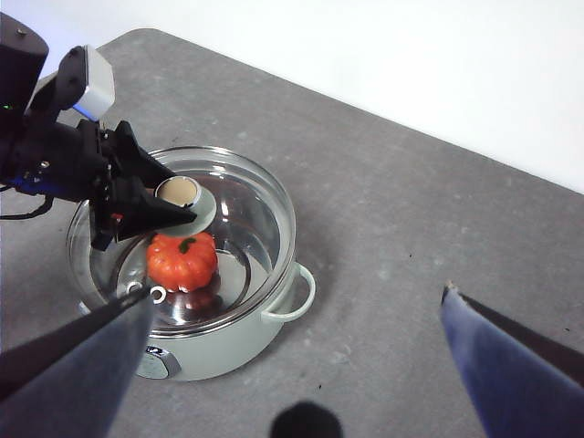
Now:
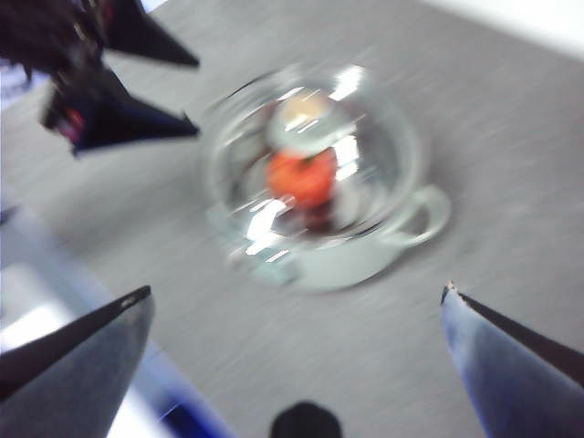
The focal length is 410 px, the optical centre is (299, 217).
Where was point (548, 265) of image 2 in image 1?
[414, 322]
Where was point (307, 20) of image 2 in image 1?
[184, 104]
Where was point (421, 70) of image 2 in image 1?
[291, 150]
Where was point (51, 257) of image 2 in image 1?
out of view
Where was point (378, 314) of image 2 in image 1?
[266, 393]
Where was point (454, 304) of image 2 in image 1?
on the gripper
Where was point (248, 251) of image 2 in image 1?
hidden
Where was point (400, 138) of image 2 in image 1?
[272, 217]
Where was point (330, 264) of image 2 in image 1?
[211, 350]
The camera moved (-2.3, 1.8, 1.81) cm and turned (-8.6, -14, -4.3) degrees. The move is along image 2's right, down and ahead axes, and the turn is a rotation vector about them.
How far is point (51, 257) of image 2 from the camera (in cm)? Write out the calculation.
Match in image 1: out of view, so can't triangulate
Estimated depth ~ 56.8 cm
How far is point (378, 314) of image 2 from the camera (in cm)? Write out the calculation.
Match in image 1: (266, 393)
Lens distortion: small
Without the rotation = (266, 393) rotated by (8.6, 14, 4.3) degrees = (356, 326)
Disparity in x = 356 - 378 = -22 px
Pixels from centre = 356 - 299 = 57 px
Depth = (focal length * move right - pixels from centre * move ahead) / disparity = (410 * (-2.3) - 57 * 1.81) / (-22) = (-943 - 103.17) / (-22) = -1046.17 / (-22) = 47.6 cm
